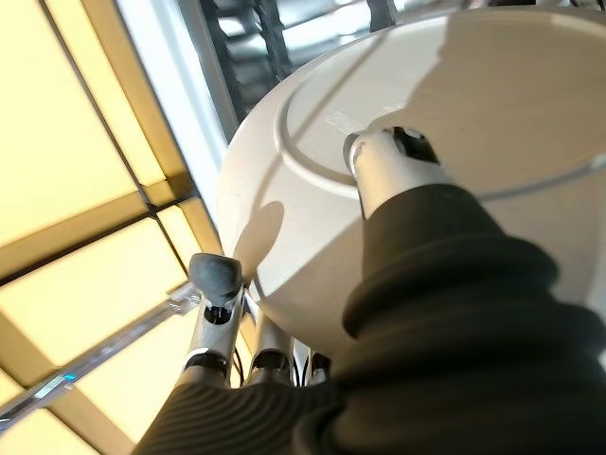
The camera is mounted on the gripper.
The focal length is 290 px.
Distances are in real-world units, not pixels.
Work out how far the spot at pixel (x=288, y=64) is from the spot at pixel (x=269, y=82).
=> I get 1.2 inches.
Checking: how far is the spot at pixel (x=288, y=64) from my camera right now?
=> Somewhere near 13.0 inches.
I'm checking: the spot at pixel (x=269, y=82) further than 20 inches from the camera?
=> no
